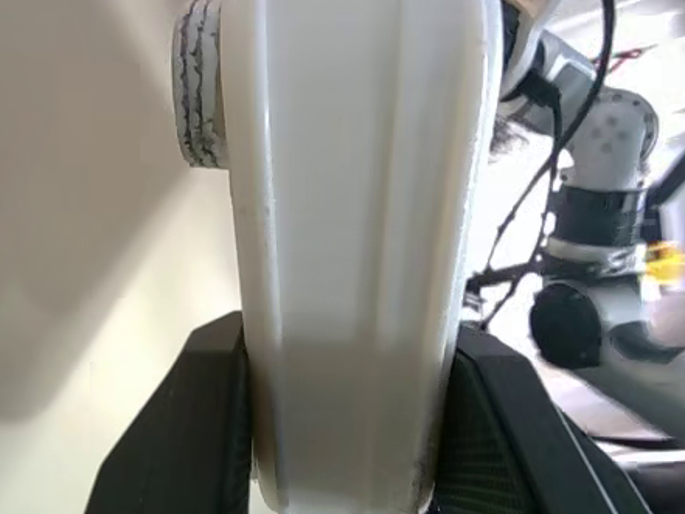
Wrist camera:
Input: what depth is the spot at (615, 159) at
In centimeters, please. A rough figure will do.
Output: 42 cm
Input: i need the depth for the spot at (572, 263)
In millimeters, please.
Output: 449 mm
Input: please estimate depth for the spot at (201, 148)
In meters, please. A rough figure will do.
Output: 0.07 m
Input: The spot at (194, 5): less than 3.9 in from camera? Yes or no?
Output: yes
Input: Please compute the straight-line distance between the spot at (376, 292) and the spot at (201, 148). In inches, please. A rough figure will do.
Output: 1 in
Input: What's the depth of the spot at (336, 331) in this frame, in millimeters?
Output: 70 mm
